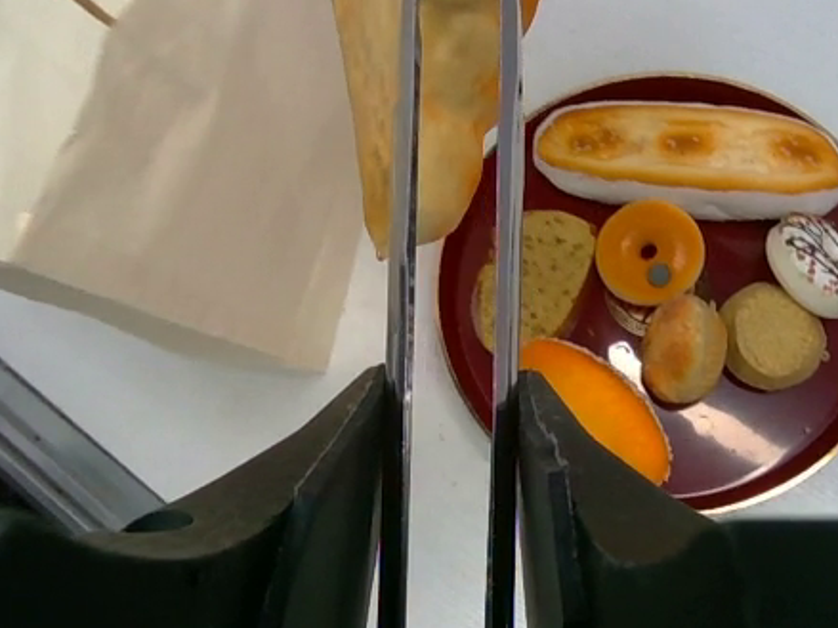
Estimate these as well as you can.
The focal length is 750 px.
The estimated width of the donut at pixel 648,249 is 6.9 cm.
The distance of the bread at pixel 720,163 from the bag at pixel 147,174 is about 34.0 cm.
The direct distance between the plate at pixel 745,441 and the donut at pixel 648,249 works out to 14.0 cm.
